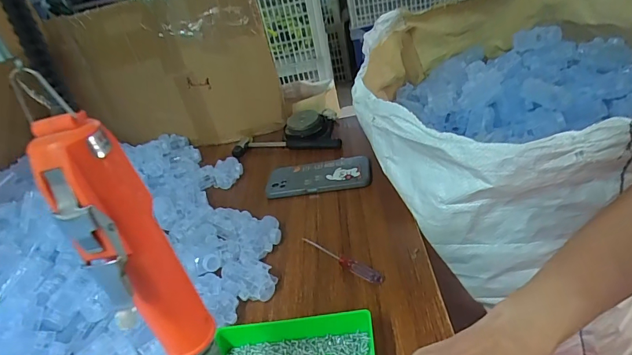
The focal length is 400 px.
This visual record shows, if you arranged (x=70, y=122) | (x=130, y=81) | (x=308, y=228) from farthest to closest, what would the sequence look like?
1. (x=130, y=81)
2. (x=308, y=228)
3. (x=70, y=122)

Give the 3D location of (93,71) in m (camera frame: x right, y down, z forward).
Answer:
(-0.406, -0.194, 0.724)

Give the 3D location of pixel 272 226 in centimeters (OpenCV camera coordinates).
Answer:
(-5.6, 6.5, 51.8)

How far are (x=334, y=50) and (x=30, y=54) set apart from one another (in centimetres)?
234.1

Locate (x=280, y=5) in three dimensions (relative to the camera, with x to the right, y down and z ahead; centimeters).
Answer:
(-15.8, -77.9, 179.6)

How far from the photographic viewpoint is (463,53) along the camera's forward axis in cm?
76.5

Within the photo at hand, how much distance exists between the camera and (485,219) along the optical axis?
1.501 ft

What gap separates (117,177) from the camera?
0.679 feet

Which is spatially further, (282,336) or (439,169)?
(439,169)

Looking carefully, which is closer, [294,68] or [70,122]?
[70,122]

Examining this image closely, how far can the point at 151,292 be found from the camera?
22.6 centimetres

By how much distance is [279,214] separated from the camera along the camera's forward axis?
1.921ft

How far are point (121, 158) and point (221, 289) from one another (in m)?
0.27

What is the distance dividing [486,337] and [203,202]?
0.44 m

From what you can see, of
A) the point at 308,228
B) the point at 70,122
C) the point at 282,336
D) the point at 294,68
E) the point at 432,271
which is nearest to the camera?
the point at 70,122

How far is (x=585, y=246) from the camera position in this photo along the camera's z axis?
32.6 cm

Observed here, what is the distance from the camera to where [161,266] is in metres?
0.23

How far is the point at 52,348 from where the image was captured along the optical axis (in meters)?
0.39

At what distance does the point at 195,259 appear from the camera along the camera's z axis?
467mm

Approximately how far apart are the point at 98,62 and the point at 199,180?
0.29 m

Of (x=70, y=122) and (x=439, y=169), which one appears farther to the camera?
(x=439, y=169)

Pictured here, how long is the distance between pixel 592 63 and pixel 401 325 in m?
0.46

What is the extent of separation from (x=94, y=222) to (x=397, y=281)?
320mm
